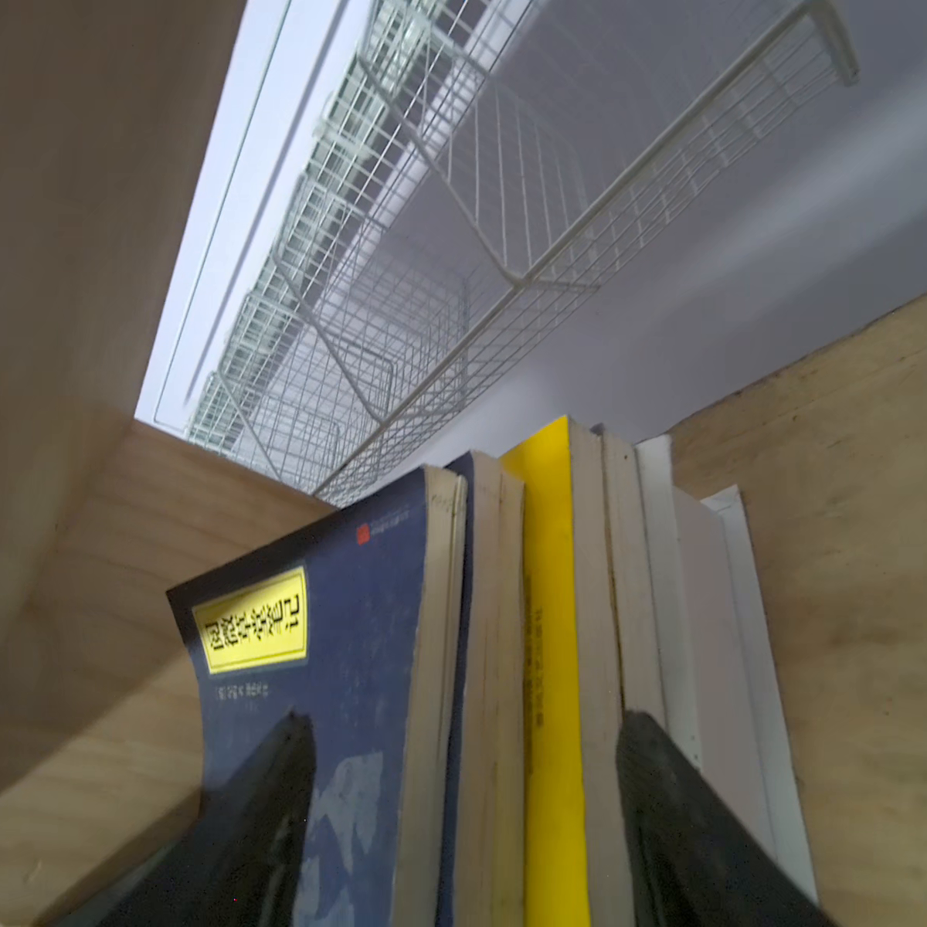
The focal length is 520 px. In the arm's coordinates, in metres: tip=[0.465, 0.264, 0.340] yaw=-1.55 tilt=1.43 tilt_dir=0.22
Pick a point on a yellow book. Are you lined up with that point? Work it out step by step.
Yellow book: pixel (564, 700)
Spot straight below the gripper: (802, 847)
Gap right in the image ~ -0.008 m
Gap up in the image ~ 0.020 m
Image right, in the arm's axes = (cos(yaw), sin(yaw)) = (cos(-1.55), sin(-1.55)) = (0.021, -1.000)
Image up, in the arm's axes = (-sin(yaw), cos(yaw)) = (1.000, 0.021)
Move = gap right * image right + gap up * image up = -0.008 * (0.021, -1.000) + 0.020 * (1.000, 0.021) = (0.020, 0.008) m
Target = tip + move = (0.465, 0.264) + (0.020, 0.008) = (0.485, 0.272) m
Length of the move = sqrt(0.020**2 + 0.008**2) = 0.022 m
Lined up (within 0.02 m)? 0.022 >= 0.02, so no
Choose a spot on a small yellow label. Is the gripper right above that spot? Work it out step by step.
Small yellow label: pixel (255, 623)
Spot straight below the gripper: (802, 847)
Gap right in the image ~ -0.116 m
Gap up in the image ~ 0.076 m
Image right, in the arm's axes = (cos(yaw), sin(yaw)) = (cos(-1.55), sin(-1.55)) = (0.021, -1.000)
Image up, in the arm's axes = (-sin(yaw), cos(yaw)) = (1.000, 0.021)
Move = gap right * image right + gap up * image up = -0.116 * (0.021, -1.000) + 0.076 * (1.000, 0.021) = (0.074, 0.118) m
Target = tip + move = (0.465, 0.264) + (0.074, 0.118) = (0.539, 0.382) m
Length of the move = sqrt(0.074**2 + 0.118**2) = 0.139 m
Lined up (within 0.02 m)? 0.139 >= 0.02, so no
